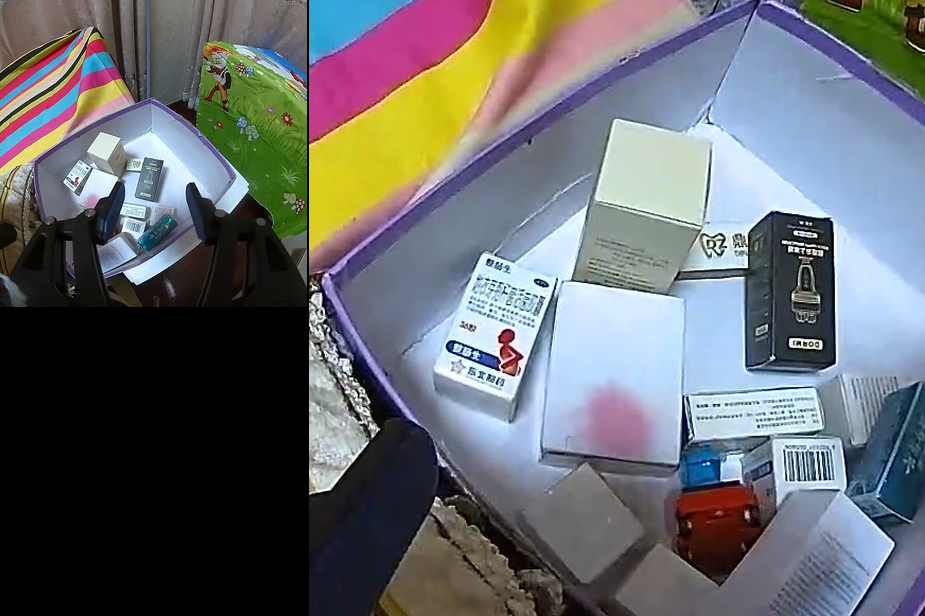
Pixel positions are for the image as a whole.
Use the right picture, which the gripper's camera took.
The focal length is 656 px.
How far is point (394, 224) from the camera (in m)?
0.227
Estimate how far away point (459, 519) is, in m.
0.161
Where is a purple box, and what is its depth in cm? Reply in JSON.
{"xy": [461, 206], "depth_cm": 26.2}
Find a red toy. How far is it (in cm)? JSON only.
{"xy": [719, 526], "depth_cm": 27.4}
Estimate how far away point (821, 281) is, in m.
0.351
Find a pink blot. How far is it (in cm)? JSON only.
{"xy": [613, 394], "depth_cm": 30.1}
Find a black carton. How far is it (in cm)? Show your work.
Pixel: (791, 293)
Endpoints: (790, 212), (790, 370)
Size in the image = 370 − 212 = 158 px
True size ≈ 8.5 cm
Depth = focal length × true size ÷ size in the image = 656 × 8.5 ÷ 158 = 35.3 cm
